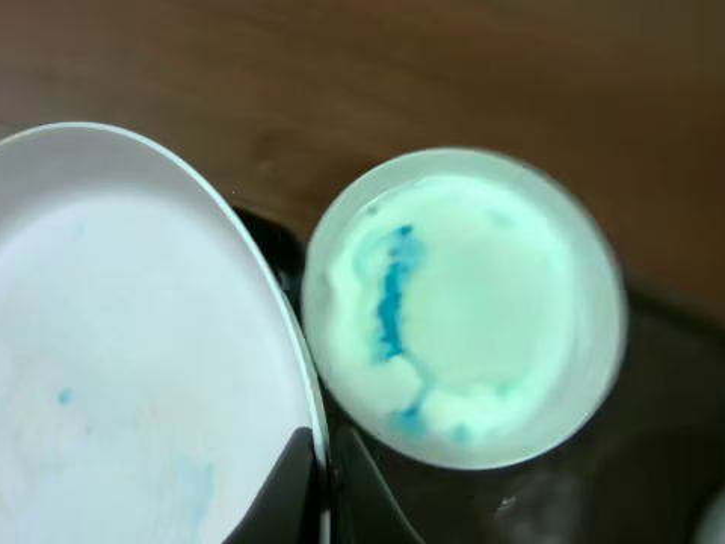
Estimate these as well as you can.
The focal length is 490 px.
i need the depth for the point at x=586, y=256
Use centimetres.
Approximately 32.1 cm.
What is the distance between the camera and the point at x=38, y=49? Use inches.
Approximately 13.4 in.
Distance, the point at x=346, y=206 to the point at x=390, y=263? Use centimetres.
Approximately 4.5 cm.
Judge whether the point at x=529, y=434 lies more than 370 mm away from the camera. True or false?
False.
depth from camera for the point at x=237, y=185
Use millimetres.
Approximately 326 mm.
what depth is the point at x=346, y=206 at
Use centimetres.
Approximately 30.2 cm.
